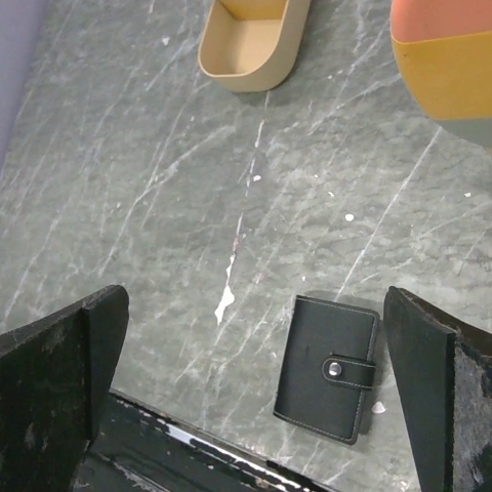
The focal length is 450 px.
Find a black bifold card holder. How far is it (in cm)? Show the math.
Pixel: (328, 366)
Edges: (315, 430), (341, 305)
Apparent span = sqrt((341 - 315)^2 + (430 - 305)^2) = 128 px
Physical span ≈ 10.3 cm
Distance = focal length * physical span / apparent span = 450 * 10.3 / 128 = 36.2 cm
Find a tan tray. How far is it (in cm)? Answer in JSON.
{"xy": [252, 33], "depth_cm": 49.0}
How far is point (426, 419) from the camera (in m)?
0.109
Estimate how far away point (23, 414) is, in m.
0.088
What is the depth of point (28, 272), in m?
0.633
